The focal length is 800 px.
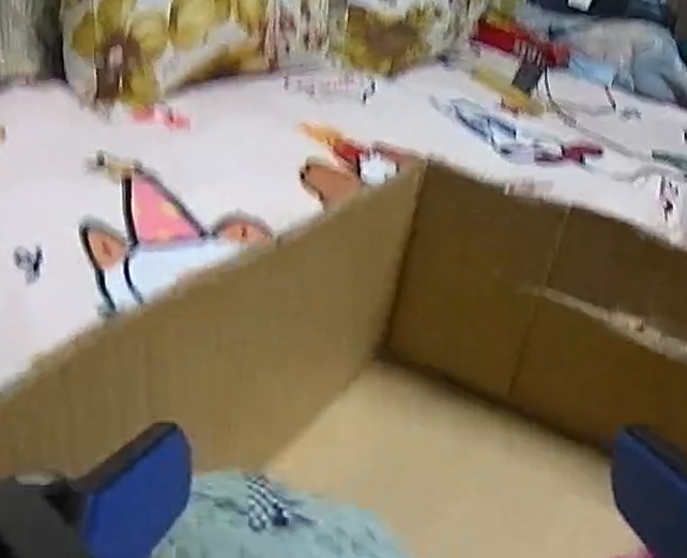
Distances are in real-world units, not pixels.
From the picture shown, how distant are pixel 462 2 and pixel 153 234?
93.1 cm

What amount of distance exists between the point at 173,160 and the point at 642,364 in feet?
1.834

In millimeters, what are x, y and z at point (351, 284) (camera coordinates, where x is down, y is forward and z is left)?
(2, 289, -3)

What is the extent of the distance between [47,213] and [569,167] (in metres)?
0.755

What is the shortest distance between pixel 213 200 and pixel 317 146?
229 mm

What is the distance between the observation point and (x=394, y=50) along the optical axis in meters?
1.264

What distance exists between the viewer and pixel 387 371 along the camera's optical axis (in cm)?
33.7

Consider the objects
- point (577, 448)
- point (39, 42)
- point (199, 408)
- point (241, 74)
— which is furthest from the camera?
point (241, 74)

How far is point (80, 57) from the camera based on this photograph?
0.812 meters

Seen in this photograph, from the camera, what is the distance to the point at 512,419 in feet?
1.053

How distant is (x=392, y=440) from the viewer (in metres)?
0.301

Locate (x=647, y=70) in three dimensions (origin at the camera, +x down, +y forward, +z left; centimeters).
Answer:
(-46.5, 165.8, -67.6)

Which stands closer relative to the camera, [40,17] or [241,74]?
[40,17]

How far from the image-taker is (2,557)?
0.083 metres

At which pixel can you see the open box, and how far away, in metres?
[624, 345], 0.289 metres

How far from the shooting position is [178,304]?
197mm

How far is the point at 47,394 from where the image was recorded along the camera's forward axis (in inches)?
6.38

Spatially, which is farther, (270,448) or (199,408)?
(270,448)
